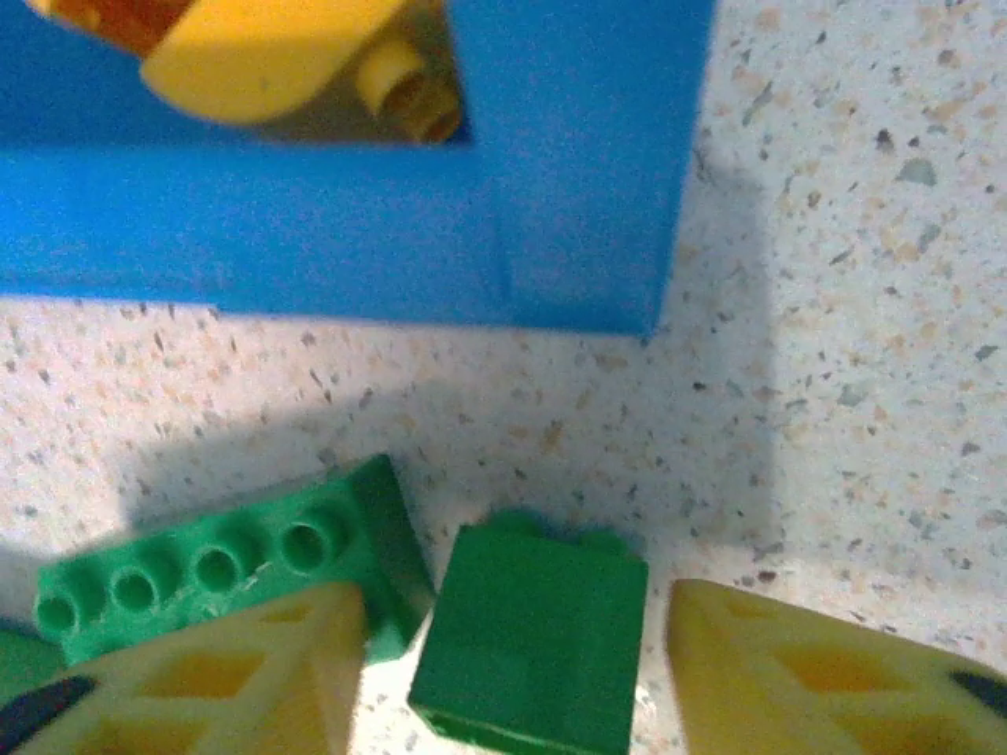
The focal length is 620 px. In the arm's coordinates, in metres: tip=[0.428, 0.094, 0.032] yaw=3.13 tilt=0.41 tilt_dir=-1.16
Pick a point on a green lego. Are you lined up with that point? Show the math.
Green lego: pixel (340, 530)
Spot straight below the gripper: (515, 612)
Error right in the picture ≈ -0.029 m
Error up in the picture ≈ 0.011 m
Picture right, in the arm's axes = (cos(yaw), sin(yaw)) = (cos(3.13), sin(3.13)) = (-1.000, 0.012)
Picture up, in the arm's axes = (-sin(yaw), cos(yaw)) = (-0.012, -1.000)
Move = error right × picture right + error up × picture up = -0.029 × (-1.000, 0.012) + 0.011 × (-0.012, -1.000) = (0.029, -0.011) m
Target = tip + move = (0.428, 0.094) + (0.029, -0.011) = (0.457, 0.083) m
Length of the move = √(0.029² + (-0.011)²) = 0.031 m
Lined up (within 0.02 m)? 0.031 ≥ 0.02, so no
